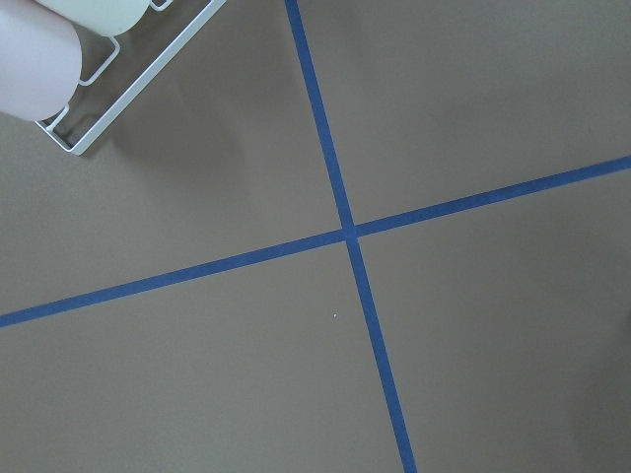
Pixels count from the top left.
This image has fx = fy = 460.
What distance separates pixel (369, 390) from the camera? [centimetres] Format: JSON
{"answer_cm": 37.2}

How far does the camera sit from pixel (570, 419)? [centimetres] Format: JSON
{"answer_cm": 36.2}

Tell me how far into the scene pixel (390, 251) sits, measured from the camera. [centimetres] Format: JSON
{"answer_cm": 37.3}

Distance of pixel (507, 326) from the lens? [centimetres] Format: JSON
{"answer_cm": 36.6}

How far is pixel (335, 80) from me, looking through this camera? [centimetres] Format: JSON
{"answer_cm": 37.9}

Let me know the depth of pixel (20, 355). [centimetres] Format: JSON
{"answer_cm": 39.0}

